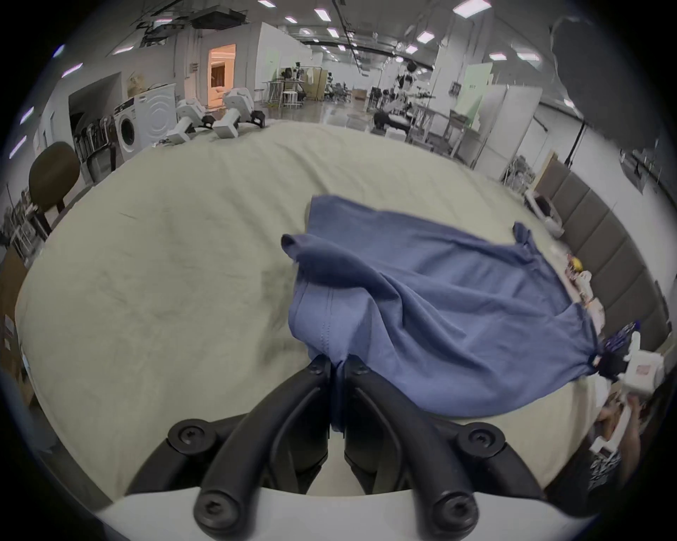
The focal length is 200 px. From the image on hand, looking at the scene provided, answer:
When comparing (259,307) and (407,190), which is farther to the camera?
(407,190)

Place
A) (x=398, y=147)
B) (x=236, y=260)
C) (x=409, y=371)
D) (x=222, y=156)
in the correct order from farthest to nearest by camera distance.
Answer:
(x=398, y=147), (x=222, y=156), (x=236, y=260), (x=409, y=371)

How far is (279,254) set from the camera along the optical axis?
21.7 cm

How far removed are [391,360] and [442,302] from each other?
96 mm

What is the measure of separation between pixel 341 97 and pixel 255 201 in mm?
6971

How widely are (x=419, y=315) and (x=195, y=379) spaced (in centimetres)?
20.5

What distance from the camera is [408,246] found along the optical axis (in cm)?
25.2

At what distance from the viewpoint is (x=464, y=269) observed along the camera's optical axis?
0.247 meters

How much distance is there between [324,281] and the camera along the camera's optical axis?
172 mm

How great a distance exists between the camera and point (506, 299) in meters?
0.209

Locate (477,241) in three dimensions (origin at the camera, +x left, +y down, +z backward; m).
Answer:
(-0.247, -0.052, -0.297)

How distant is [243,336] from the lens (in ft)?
0.507

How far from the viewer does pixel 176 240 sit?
20.3 centimetres

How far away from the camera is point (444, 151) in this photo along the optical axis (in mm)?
3199

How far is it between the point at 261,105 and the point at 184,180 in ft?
18.986

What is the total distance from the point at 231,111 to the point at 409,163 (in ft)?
2.021

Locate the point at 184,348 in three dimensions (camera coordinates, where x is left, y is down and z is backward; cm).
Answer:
(13.6, 6.8, -13.4)

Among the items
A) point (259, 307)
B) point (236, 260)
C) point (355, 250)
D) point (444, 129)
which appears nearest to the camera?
point (259, 307)

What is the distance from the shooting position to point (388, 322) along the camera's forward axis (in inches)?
6.81

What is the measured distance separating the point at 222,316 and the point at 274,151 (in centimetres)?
42.5

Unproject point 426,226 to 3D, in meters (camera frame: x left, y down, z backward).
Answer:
(-0.135, -0.069, -0.284)

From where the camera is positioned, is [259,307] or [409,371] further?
[259,307]

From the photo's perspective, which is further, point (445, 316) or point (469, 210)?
point (469, 210)
